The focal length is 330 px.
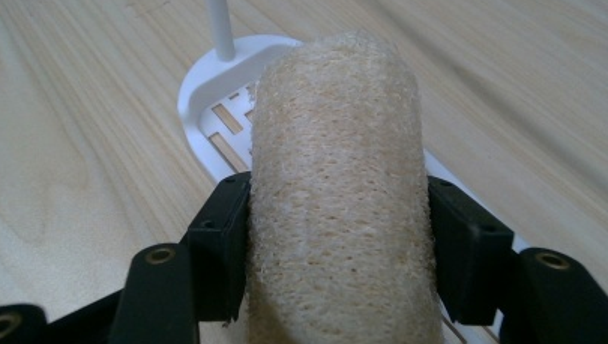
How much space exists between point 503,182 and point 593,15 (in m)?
0.130

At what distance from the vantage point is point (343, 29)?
16.6 cm

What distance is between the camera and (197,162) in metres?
0.129

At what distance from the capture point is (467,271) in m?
0.065

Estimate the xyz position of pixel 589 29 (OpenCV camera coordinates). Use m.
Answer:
(0.155, -0.078, 0.178)

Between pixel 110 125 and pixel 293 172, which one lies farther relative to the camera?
pixel 110 125

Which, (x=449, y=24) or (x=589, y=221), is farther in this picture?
(x=449, y=24)

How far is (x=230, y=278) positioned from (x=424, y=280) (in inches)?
1.54

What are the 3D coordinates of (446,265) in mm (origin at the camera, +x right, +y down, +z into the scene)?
(32, 21, 73)

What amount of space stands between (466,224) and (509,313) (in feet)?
0.061

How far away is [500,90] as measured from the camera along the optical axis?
156mm

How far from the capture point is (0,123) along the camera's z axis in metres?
0.131

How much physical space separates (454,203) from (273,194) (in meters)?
0.041

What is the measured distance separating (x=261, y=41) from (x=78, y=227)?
0.328 feet

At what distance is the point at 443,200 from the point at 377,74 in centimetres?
3.3

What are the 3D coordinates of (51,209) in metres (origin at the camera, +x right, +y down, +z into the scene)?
(-0.092, 0.014, 0.118)

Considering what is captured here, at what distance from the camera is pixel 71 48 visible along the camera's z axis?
14.9 centimetres

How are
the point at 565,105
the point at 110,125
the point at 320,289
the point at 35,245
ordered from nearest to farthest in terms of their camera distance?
the point at 320,289
the point at 35,245
the point at 110,125
the point at 565,105

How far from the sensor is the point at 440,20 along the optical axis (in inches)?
6.85

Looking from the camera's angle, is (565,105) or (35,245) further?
(565,105)

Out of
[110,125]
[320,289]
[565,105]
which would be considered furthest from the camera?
[565,105]

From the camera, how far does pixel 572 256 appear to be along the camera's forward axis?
0.124 metres

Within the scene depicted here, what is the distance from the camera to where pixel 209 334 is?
3.54 inches
